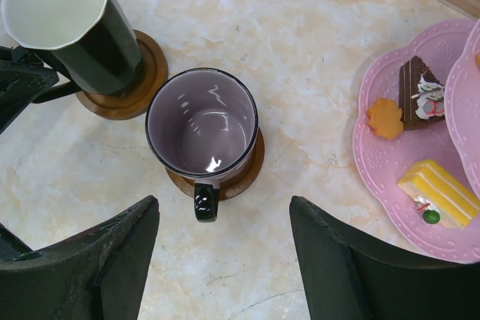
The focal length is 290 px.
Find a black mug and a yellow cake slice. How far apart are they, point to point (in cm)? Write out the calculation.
Black mug: pixel (77, 33), depth ≈ 21.3 cm
Yellow cake slice: pixel (428, 183), depth ≈ 27.2 cm
Offset in the image plane ≈ 32.4 cm
Depth offset = 27.2 − 21.3 = 5.9 cm
Distance = √(offset in the image plane² + depth offset²) = √(32.4² + 5.9²) = 32.9 cm
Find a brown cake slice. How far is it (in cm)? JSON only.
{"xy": [415, 69], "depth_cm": 28.6}
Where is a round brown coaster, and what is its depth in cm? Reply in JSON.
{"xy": [114, 108], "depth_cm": 32.2}
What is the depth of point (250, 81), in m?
0.329
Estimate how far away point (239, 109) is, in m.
0.256
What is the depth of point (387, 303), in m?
0.061
